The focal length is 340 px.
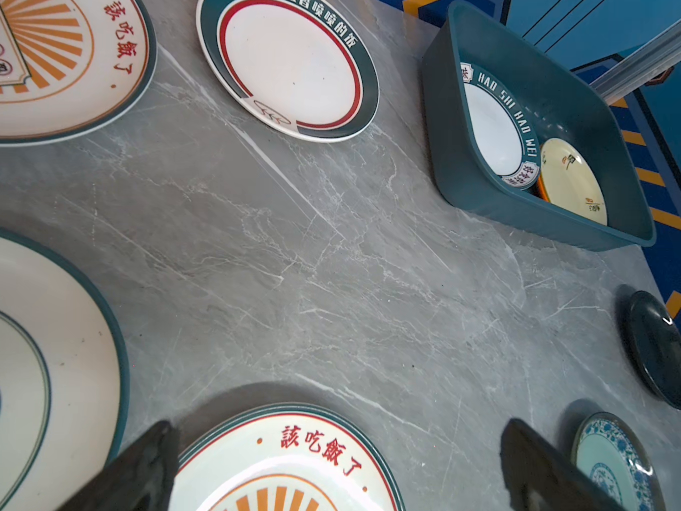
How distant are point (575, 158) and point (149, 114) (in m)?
0.564

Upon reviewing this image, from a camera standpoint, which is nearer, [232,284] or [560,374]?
[232,284]

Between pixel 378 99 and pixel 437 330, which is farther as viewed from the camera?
pixel 378 99

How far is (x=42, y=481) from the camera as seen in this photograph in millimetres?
163

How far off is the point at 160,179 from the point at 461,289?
0.287 meters

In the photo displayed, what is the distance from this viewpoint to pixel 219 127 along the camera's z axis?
0.900 ft

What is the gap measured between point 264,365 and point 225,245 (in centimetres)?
8.5

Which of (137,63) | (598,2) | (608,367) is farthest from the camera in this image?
(598,2)

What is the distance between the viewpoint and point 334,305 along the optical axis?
27.4 cm

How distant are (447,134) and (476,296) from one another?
0.527 feet

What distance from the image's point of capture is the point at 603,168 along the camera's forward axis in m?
0.518

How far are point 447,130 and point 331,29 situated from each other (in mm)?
164

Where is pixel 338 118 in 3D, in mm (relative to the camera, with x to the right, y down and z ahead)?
(-2, -127, 330)

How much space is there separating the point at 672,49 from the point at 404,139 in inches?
23.61

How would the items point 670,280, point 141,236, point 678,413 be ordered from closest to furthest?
point 141,236, point 678,413, point 670,280

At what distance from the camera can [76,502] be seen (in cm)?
6.4

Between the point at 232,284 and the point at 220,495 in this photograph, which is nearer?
the point at 220,495

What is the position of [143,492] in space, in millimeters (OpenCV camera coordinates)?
(-44, 50, 76)

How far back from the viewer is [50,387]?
0.175m

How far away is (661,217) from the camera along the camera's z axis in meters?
0.620

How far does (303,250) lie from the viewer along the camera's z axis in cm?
27.6

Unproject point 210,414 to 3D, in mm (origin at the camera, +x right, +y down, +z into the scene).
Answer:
(-81, 93, 212)

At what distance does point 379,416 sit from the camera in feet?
0.866
